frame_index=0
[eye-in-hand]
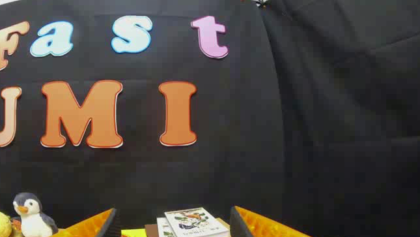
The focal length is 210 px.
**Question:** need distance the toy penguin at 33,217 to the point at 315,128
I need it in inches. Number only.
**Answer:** 45.7

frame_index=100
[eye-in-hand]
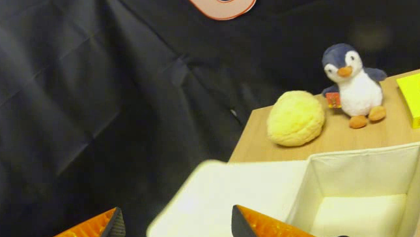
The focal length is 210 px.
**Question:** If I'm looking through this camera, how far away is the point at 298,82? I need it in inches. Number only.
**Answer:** 32.7

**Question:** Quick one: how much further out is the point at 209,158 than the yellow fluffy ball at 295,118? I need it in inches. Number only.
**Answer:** 20.9

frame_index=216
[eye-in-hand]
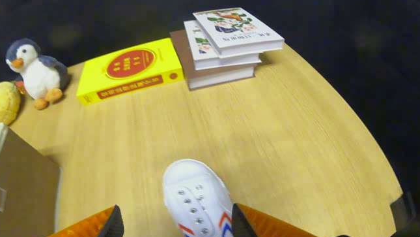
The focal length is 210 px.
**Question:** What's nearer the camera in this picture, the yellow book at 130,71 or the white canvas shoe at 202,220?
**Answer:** white canvas shoe

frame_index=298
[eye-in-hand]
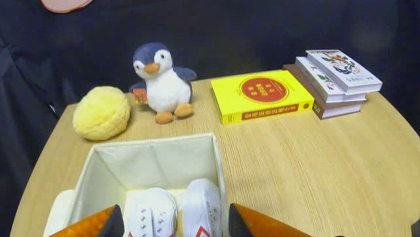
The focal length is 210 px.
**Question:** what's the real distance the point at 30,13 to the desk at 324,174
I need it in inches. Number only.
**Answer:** 44.8

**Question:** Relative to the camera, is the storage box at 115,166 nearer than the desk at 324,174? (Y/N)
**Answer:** Y.

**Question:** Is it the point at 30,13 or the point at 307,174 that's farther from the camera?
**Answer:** point at 30,13

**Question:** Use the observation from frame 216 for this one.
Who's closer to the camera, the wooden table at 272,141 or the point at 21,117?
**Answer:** wooden table at 272,141

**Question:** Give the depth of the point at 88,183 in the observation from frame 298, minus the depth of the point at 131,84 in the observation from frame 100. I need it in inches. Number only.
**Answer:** -23.9

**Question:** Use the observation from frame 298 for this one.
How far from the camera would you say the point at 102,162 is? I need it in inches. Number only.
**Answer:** 11.7

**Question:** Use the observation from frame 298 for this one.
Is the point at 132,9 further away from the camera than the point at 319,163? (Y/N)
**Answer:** Y.

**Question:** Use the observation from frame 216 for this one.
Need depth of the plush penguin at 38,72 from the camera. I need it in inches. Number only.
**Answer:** 16.6

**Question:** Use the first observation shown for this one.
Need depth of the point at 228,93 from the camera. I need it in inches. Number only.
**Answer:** 38.8

